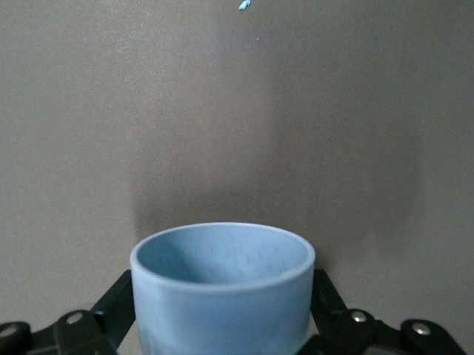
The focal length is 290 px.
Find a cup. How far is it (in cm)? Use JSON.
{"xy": [223, 288], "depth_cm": 9.7}
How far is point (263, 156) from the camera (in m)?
0.166
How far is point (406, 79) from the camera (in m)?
0.161
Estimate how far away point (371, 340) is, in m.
0.093
